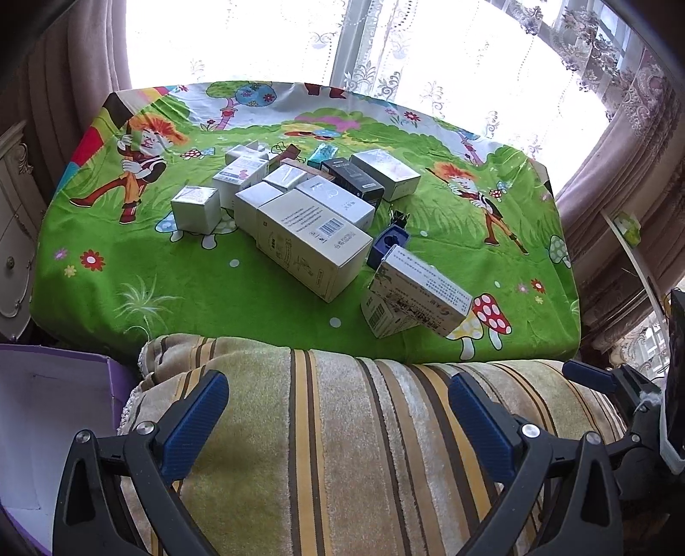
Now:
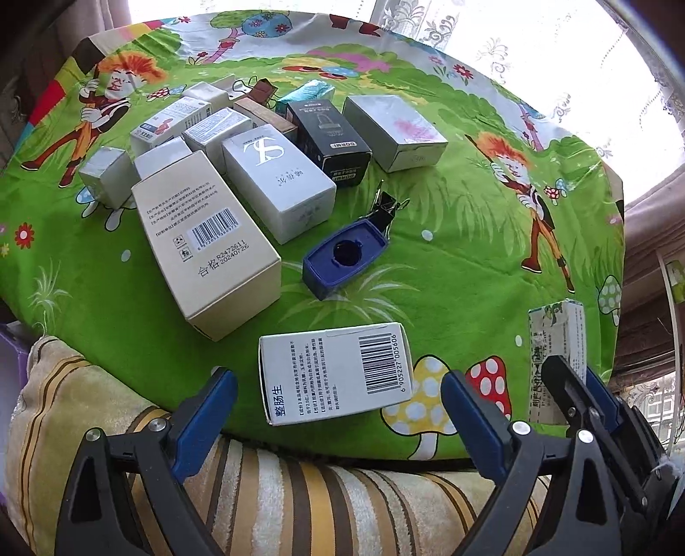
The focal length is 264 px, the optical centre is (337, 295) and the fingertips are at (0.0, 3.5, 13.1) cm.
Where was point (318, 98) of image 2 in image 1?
[335, 157]
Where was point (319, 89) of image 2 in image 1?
[331, 150]
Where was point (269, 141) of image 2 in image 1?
[326, 185]
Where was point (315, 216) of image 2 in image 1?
[366, 226]
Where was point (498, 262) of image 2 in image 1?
[469, 243]
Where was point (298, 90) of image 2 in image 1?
[317, 152]
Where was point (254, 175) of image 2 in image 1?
[328, 204]
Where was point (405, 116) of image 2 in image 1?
[392, 163]
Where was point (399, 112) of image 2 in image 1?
[388, 161]
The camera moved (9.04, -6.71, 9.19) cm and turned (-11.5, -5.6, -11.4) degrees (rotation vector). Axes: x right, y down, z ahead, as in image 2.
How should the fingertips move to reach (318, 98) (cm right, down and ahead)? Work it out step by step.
Same point in image 1: (335, 157)
Lens distortion: too large to triangulate
Estimated depth ≈ 20.8 cm
Right of the camera ≈ -1.9 cm
Down from the camera ≈ -19.6 cm
From the fingertips = (right, down, depth) − fingertips = (-1.9, -19.6, 20.8) − (0.0, 3.5, 13.1) = (-1.9, -23.1, 7.7) cm
Between the fingers? no
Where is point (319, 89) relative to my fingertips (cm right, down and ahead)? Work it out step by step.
Same point in image 1: (331, 150)
Lens distortion: too large to triangulate
Estimated depth ≈ 21.0 cm
Right of the camera ≈ -1.9 cm
Down from the camera ≈ -21.2 cm
From the fingertips = (right, down, depth) − fingertips = (-1.9, -21.2, 21.0) − (0.0, 3.5, 13.1) = (-1.9, -24.7, 7.9) cm
Between the fingers? no
